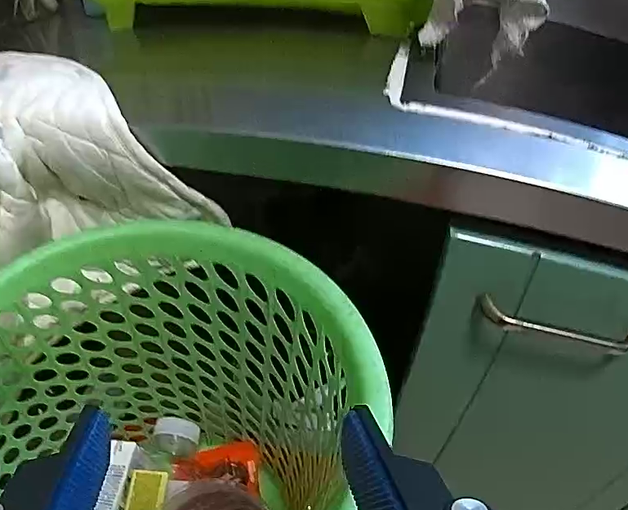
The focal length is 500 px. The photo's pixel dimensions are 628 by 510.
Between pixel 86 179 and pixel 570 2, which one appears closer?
pixel 86 179

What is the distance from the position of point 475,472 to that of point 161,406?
32.1 centimetres

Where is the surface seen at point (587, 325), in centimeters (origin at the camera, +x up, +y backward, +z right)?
(-4.6, -32.0, 19.8)

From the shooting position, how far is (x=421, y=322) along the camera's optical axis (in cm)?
36.7

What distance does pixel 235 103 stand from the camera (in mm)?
329

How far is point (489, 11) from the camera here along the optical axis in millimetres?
359

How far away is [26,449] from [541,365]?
0.40 m

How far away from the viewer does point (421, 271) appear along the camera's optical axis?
1.201 ft

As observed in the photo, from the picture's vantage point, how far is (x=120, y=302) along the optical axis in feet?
1.11

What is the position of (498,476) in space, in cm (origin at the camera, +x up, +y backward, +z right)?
(-22.1, -46.2, 20.0)

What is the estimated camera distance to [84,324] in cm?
34.1

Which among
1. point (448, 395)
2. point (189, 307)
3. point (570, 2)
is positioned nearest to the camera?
point (189, 307)

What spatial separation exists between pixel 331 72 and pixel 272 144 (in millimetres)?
116

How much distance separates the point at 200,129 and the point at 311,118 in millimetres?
70

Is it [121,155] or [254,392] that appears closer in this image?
[121,155]

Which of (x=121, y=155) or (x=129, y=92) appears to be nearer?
(x=121, y=155)

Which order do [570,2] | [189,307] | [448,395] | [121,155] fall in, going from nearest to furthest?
[121,155]
[189,307]
[448,395]
[570,2]

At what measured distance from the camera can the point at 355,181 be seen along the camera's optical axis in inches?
11.80

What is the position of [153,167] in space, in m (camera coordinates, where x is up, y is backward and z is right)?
(0.060, -0.323, -0.106)

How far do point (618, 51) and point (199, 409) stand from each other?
2.233 ft

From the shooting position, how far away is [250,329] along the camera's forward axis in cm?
33.9

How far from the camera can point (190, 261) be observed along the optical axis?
12.96 inches

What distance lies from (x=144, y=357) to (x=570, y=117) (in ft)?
1.26
